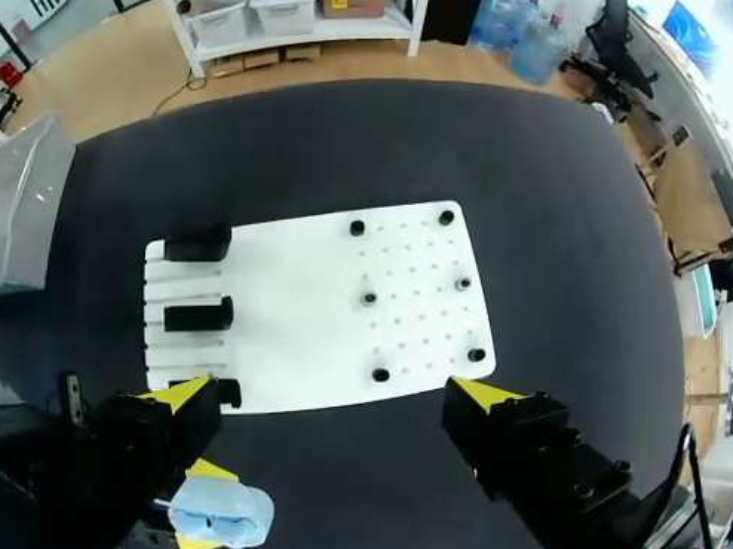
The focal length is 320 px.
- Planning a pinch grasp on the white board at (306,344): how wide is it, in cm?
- About 15.7 cm.
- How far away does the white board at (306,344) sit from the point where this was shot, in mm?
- I'd say 237 mm.
